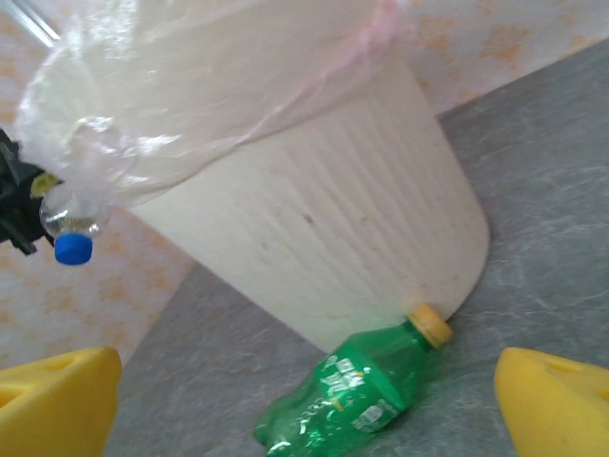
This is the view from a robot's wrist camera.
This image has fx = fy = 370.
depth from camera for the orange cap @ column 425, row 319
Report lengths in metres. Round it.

0.26 metres

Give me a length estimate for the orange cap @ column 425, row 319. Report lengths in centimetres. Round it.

3 centimetres

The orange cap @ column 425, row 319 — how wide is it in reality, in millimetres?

17 millimetres

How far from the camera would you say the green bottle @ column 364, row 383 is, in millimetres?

242 millimetres

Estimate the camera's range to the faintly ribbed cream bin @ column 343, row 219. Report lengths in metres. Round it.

0.23 metres

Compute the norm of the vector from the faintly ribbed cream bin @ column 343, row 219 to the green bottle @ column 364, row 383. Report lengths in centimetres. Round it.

11 centimetres

